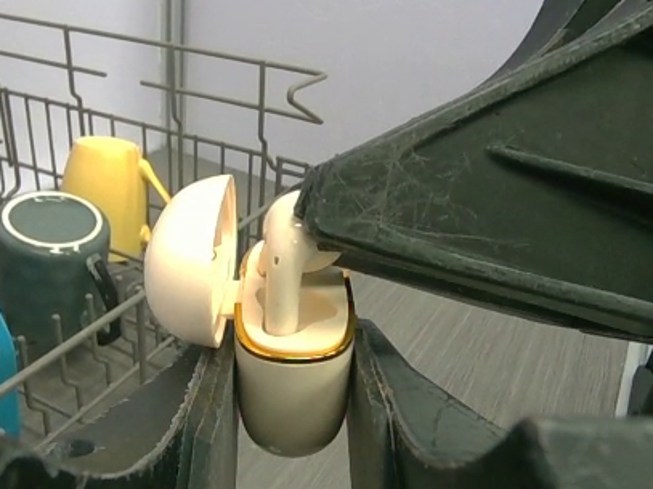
1. ok so the spot at (385,32) and the spot at (326,467), which one is further away from the camera in this shot
The spot at (385,32)
2. Let me know whether the spot at (576,274) is farther from the camera than 20 cm.
No
3. Estimate the real-world distance between the spot at (331,392) and the spot at (345,122). [centimetres]
About 77.9 cm
